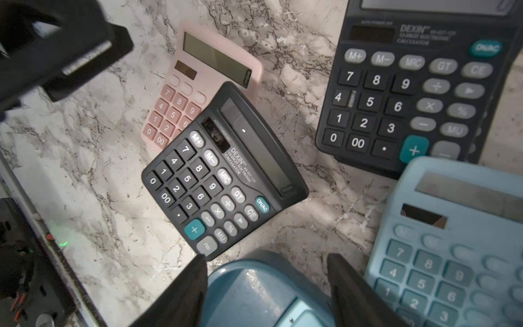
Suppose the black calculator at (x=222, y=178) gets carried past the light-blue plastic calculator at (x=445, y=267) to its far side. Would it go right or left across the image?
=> right
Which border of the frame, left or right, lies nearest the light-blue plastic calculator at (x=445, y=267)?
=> right
